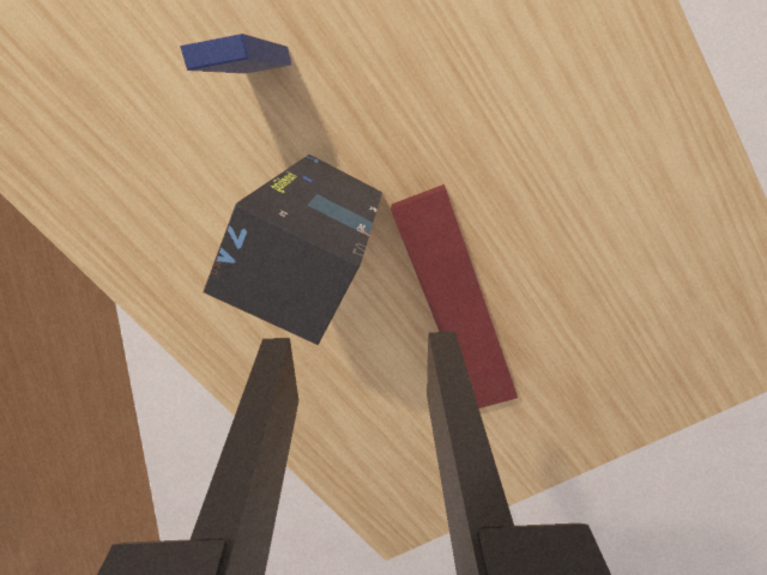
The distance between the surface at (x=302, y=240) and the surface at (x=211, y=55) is 90 mm.
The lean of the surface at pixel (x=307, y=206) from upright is 0 deg.
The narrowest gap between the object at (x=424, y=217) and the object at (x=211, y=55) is 93 mm.
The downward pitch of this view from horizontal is 66 deg.
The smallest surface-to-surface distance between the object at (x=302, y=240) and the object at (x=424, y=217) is 8 mm.
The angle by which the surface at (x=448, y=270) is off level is 0 deg.
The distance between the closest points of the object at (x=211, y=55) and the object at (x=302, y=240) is 47 mm.
